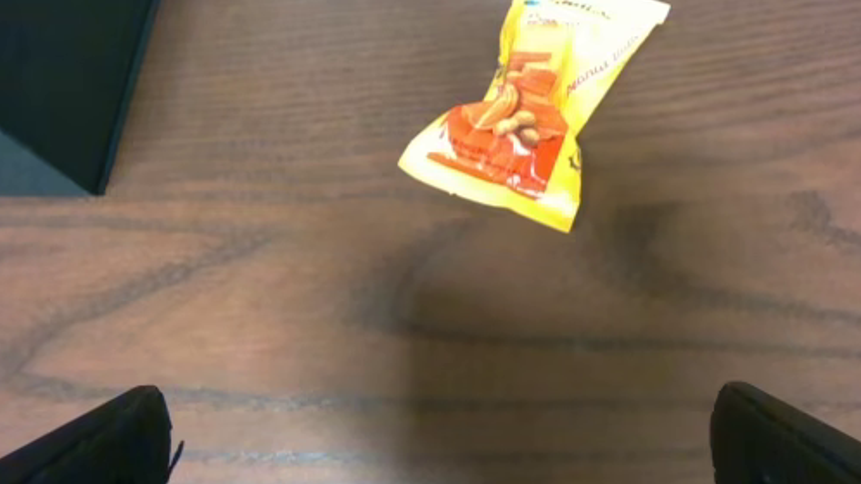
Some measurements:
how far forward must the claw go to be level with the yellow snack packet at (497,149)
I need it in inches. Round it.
about 5 inches

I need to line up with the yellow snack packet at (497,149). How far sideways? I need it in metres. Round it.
right: 0.02 metres

